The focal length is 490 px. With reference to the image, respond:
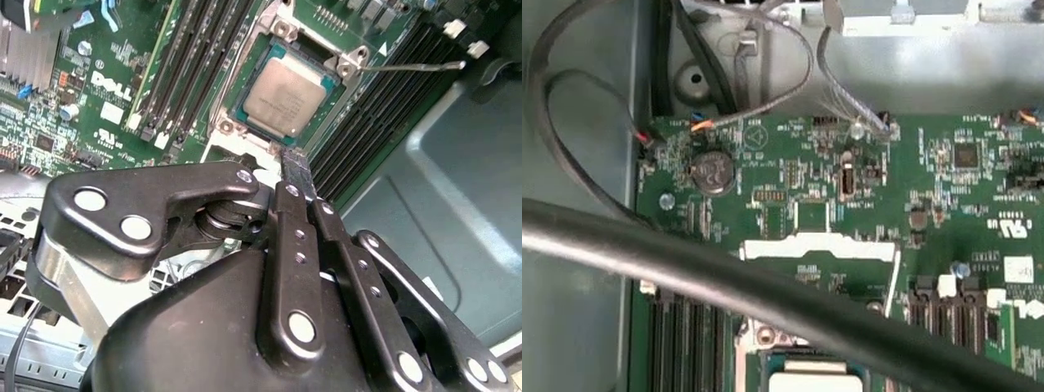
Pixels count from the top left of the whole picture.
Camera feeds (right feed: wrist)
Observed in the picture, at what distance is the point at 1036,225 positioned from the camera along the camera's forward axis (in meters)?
0.24

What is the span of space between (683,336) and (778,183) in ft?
0.29

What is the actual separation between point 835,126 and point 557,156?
134mm

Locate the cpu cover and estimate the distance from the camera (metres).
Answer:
(818, 251), 0.235 metres

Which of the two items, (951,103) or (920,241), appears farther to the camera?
(951,103)

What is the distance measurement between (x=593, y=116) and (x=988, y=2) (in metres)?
0.20

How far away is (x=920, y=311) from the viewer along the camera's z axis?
0.23m

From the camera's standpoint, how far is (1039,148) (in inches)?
9.51

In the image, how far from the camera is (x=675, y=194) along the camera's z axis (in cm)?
24.7

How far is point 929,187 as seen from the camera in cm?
24.2

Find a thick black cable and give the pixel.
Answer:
(729,284)

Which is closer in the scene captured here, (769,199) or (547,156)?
(547,156)

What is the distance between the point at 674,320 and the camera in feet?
0.77

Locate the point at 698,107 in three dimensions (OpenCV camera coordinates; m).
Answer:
(-0.046, -0.048, 0.268)

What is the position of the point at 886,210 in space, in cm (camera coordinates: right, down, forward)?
(5.0, 0.7, 24.1)

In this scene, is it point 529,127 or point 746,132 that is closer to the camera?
point 529,127

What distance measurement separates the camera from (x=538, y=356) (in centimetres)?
16.0

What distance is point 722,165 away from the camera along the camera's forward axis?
242mm

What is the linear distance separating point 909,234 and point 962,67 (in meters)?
0.10
